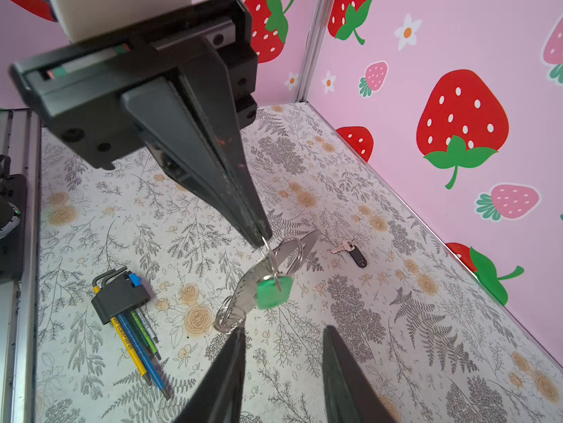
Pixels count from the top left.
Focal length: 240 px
**Question:** Give me the range from the camera to the spot at (324, 42).
**Answer:** I'd estimate 0.734 m.

**Question:** Give me the range from the camera to the counter at (388, 293).
**Answer:** I'd estimate 0.441 m.

**Question:** Give me the range from the camera to the spot at (379, 40).
**Answer:** I'd estimate 0.585 m.

**Question:** Give me the range from the camera to the spot at (426, 54).
**Answer:** I'd estimate 0.507 m.

**Question:** Give me the range from the camera to the spot at (214, 142).
**Answer:** I'd estimate 0.104 m.

**Question:** Give me the range from the camera to the spot at (393, 117).
**Answer:** I'd estimate 0.604 m.

**Question:** Verify: the spot at (425, 337) has smaller depth from the camera than the spot at (414, 14). Answer yes or no.
**Answer:** yes

**Question:** What's the distance between the counter at (388, 293) and the spot at (324, 42)?
**Answer:** roughly 0.707 m

